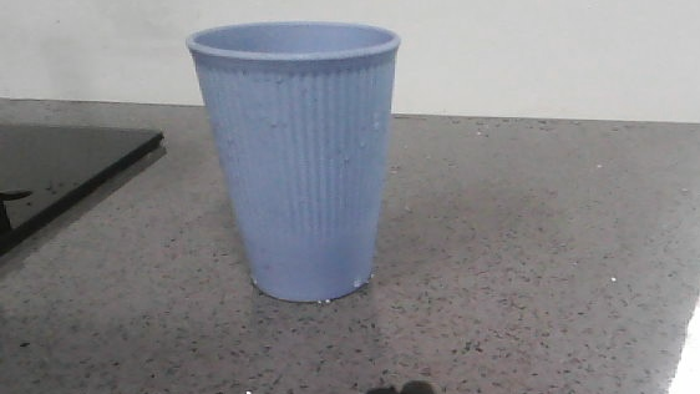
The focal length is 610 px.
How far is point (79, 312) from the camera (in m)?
0.263
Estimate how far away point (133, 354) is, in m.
0.237
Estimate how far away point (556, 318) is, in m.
0.263
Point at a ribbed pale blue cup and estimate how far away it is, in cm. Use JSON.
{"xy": [299, 158], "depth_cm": 23.0}
